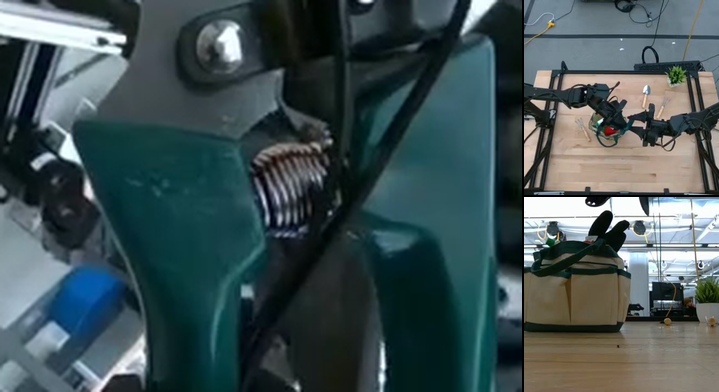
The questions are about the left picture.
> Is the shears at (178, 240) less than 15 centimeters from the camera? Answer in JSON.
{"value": true}
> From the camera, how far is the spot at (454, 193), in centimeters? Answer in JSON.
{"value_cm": 11.3}
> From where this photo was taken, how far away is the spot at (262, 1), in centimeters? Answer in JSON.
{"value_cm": 11.5}
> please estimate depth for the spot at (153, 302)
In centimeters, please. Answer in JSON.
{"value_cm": 9.1}
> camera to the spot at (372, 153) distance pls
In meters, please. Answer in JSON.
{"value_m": 0.112}
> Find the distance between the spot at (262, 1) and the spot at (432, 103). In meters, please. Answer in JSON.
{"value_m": 0.030}
